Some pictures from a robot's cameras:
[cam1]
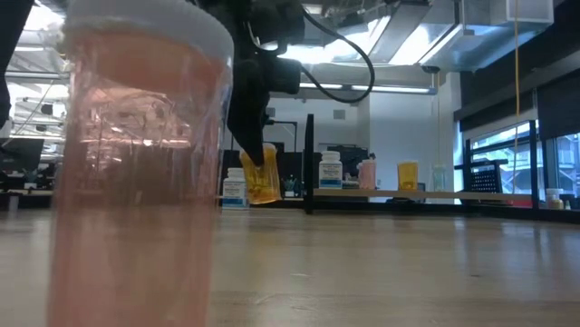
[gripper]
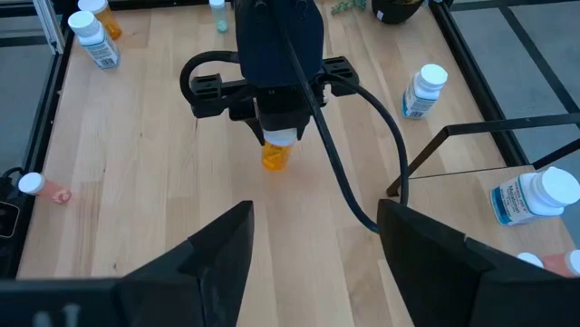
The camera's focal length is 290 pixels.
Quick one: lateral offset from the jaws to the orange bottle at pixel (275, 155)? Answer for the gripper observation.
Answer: left 2.9 cm
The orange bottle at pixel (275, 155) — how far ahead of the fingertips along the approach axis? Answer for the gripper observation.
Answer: 27.8 cm
